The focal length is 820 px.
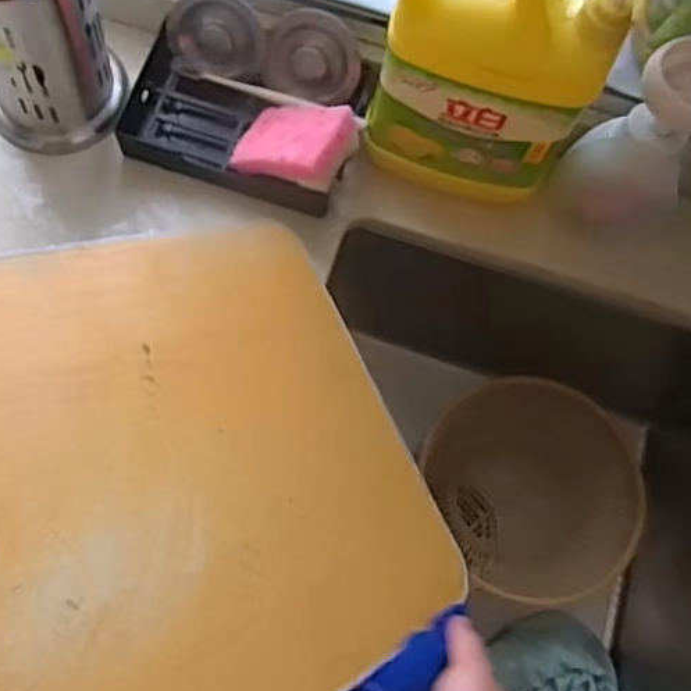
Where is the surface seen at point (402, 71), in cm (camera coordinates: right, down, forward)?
(3.9, -19.3, 58.0)

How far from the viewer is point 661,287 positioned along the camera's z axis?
678 mm

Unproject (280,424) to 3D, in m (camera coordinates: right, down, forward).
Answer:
(-0.042, 0.050, 0.513)

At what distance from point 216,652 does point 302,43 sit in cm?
48.2

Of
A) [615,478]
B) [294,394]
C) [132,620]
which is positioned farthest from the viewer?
[615,478]

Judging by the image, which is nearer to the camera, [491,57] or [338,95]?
[491,57]

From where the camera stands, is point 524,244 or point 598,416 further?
point 598,416

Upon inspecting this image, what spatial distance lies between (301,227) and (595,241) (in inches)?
9.45

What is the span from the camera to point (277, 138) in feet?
2.083

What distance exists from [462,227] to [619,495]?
0.994 feet

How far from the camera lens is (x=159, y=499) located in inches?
17.32

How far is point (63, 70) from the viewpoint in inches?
24.30

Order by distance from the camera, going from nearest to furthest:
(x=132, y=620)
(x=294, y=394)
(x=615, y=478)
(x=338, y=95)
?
(x=132, y=620) < (x=294, y=394) < (x=338, y=95) < (x=615, y=478)

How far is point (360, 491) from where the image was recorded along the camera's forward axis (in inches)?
20.70

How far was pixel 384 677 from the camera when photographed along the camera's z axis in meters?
0.469

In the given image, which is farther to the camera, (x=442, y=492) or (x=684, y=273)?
(x=442, y=492)

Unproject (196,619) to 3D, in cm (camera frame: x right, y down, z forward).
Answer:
(-7.9, 14.5, 42.8)

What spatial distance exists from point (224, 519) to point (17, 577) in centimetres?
12.2

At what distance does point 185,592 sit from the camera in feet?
1.410

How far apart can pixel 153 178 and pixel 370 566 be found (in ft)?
1.212

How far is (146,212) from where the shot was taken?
66.9cm

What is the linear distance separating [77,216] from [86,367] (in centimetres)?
25.0

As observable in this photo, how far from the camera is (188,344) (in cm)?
49.7
